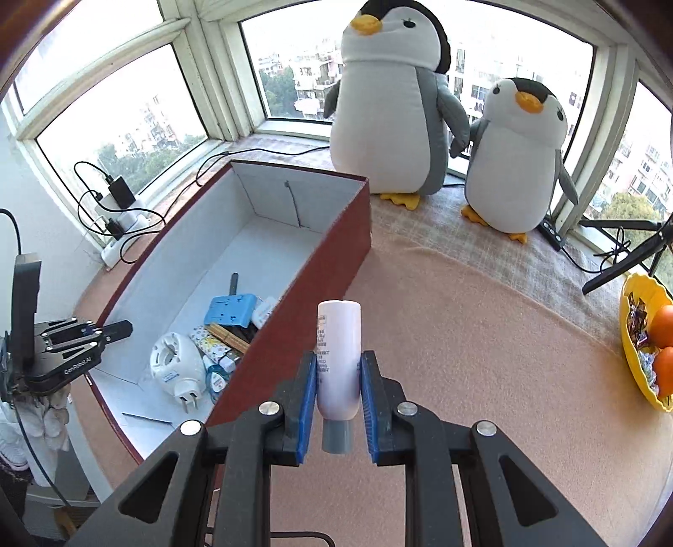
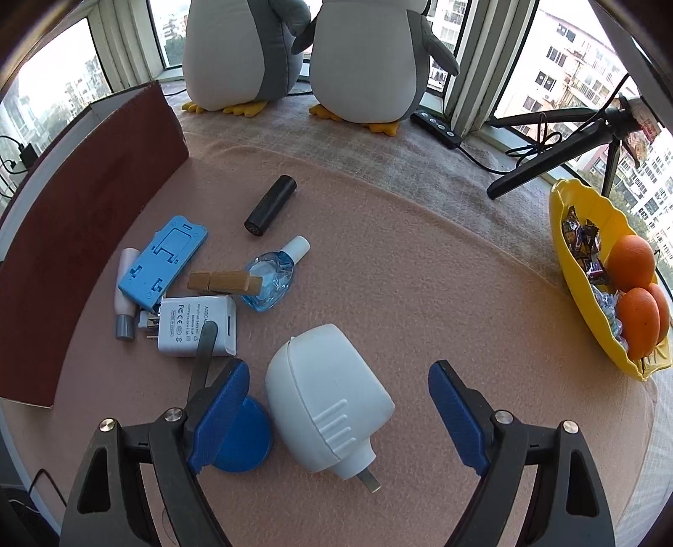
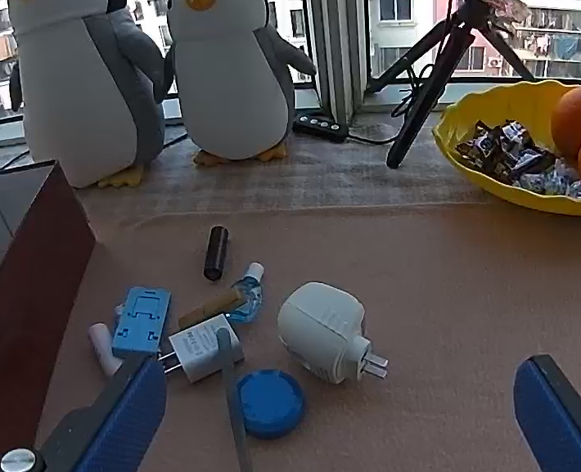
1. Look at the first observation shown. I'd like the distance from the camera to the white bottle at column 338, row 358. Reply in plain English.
The depth of the white bottle at column 338, row 358 is 10.5 cm.
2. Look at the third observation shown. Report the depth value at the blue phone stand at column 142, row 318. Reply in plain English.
The range from the camera to the blue phone stand at column 142, row 318 is 39.5 cm.
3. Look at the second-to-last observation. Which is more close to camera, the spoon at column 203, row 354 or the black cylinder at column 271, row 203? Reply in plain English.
Between the black cylinder at column 271, row 203 and the spoon at column 203, row 354, the nearer to the camera turns out to be the spoon.
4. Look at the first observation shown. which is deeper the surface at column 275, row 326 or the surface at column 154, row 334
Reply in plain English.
Given the surface at column 275, row 326 and the surface at column 154, row 334, the farther one from the lens is the surface at column 154, row 334.
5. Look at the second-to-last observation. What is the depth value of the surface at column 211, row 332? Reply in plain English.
The surface at column 211, row 332 is at a depth of 12.9 cm.
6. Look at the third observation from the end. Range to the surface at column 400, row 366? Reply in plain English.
The surface at column 400, row 366 has a depth from the camera of 23.7 cm.
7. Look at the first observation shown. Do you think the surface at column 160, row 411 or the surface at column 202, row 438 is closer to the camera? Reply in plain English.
Looking at the surface at column 160, row 411 and the surface at column 202, row 438, what sits nearer the lens is the surface at column 202, row 438.
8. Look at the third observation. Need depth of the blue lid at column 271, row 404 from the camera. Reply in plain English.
The z-distance from the camera to the blue lid at column 271, row 404 is 32.7 cm.
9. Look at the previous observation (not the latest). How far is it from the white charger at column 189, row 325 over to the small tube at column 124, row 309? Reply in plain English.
The straight-line distance between the white charger at column 189, row 325 and the small tube at column 124, row 309 is 7.0 cm.
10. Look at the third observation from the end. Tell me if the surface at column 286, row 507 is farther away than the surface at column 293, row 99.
No
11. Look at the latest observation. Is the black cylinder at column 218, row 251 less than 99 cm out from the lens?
Yes
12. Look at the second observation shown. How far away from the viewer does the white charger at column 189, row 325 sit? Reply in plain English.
The photo places the white charger at column 189, row 325 at a depth of 13.2 cm.
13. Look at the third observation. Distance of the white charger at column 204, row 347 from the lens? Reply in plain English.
The depth at the white charger at column 204, row 347 is 35.8 cm.
